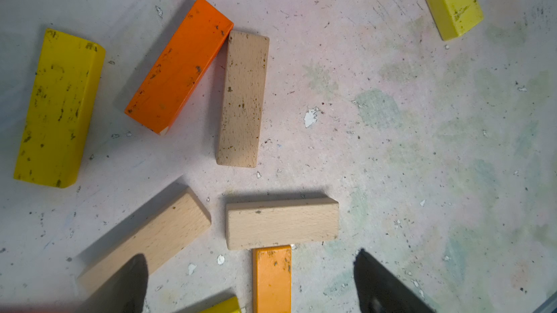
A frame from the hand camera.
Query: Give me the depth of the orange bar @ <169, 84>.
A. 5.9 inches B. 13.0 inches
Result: A.
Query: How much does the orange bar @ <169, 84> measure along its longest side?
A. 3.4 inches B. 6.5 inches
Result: A.
